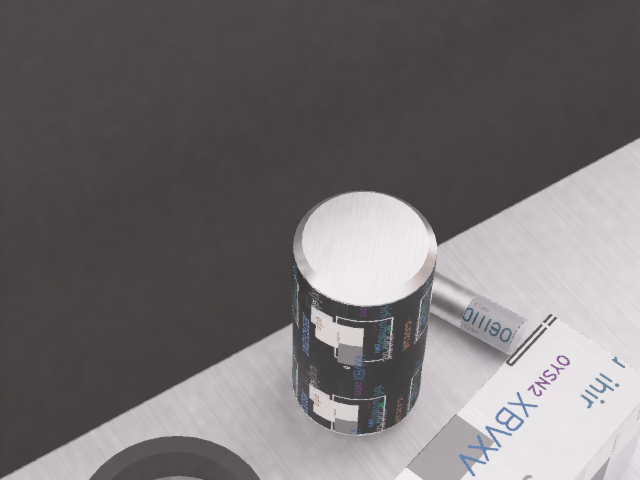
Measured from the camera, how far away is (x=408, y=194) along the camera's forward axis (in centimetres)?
108.1

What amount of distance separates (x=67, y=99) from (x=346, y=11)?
176mm

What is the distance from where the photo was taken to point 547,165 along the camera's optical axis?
1.17 m

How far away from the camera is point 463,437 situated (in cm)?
72.5

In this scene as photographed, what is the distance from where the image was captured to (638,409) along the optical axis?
742 mm

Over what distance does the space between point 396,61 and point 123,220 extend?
19.2cm

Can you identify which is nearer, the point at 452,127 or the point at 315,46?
the point at 315,46

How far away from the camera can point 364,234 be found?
2.400 feet

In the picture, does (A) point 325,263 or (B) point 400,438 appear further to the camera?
(B) point 400,438

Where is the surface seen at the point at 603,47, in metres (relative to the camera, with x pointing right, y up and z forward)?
(0.194, 0.132, 1.095)

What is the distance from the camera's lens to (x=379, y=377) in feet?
2.50

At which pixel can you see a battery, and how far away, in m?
(476, 314), 0.831 m

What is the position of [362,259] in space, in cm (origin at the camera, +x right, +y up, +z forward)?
(1.9, -0.9, 72.3)

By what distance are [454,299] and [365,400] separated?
0.09 m

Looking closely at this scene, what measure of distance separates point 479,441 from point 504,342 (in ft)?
0.36

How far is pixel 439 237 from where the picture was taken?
1.15m

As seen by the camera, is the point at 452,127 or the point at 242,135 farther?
the point at 452,127

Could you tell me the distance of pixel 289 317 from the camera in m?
1.10
